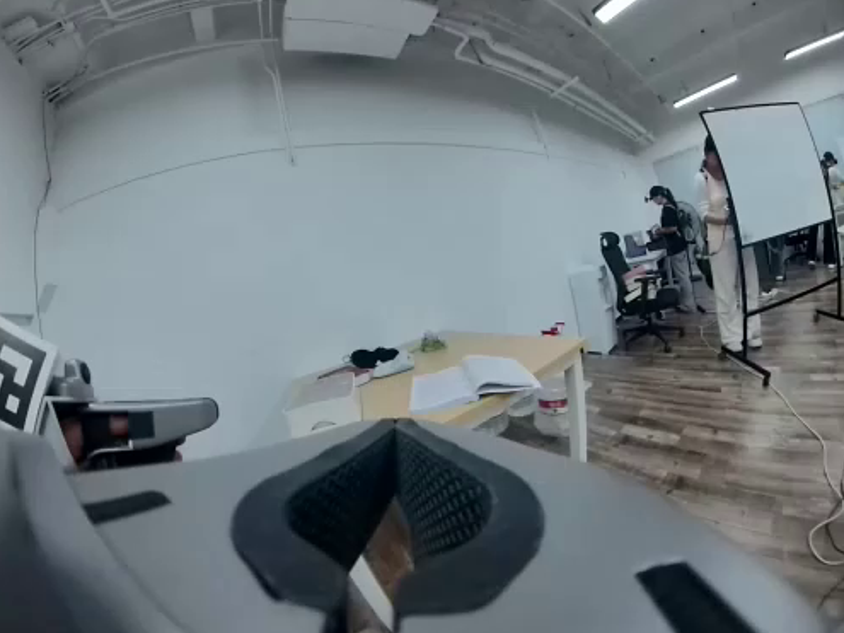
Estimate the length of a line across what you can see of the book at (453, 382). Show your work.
Real size ≈ 34.6 cm
Edge pixels: (411, 392), (524, 367)
Size in the image = sqrt((524 - 411)^2 + (392 - 367)^2) = 116 px
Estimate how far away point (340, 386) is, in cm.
74.5
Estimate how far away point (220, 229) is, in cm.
125.7
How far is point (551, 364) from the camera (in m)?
0.72
